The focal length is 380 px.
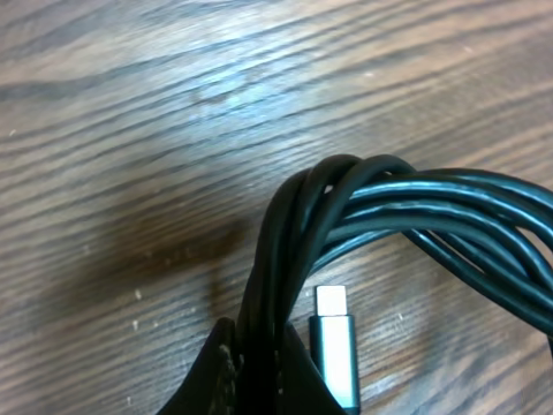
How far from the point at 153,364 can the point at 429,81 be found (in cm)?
14.4

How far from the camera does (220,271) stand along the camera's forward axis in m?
0.132

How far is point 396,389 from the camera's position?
0.150m

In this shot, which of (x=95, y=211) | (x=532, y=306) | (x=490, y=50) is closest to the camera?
(x=532, y=306)

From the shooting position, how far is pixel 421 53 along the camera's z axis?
0.140m

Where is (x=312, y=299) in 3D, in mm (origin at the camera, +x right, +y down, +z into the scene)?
(13, 33, 136)

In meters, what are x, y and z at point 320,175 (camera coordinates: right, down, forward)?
(0.011, -0.008, 0.098)

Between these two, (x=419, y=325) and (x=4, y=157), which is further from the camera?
(x=419, y=325)

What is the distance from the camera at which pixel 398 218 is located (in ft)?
0.327

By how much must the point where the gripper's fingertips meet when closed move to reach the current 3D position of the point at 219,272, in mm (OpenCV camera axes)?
(-16, -11, 37)

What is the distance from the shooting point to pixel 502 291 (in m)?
0.103

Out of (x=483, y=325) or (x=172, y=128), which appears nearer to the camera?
(x=172, y=128)

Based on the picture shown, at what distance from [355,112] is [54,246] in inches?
4.49

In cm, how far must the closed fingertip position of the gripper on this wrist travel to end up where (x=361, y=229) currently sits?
3.9

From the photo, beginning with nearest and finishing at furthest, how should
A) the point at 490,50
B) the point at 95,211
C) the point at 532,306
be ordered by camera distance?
1. the point at 532,306
2. the point at 95,211
3. the point at 490,50

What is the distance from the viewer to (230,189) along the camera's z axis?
0.429 feet

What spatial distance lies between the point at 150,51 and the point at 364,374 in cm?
14.1

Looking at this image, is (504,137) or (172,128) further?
(504,137)

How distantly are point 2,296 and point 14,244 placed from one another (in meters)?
0.018

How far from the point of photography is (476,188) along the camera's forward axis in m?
0.100

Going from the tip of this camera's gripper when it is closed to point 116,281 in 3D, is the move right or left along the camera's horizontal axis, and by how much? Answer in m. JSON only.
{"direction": "left", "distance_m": 0.050}

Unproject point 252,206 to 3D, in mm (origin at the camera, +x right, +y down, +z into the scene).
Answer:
(-9, 0, 133)

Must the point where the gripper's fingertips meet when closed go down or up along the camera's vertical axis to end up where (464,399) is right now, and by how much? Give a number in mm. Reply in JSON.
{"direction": "down", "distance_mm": 45}

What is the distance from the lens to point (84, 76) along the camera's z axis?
11.9cm

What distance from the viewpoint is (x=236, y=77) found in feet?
0.421

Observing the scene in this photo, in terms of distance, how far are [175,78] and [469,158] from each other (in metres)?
0.114

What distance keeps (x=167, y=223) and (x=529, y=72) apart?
150mm
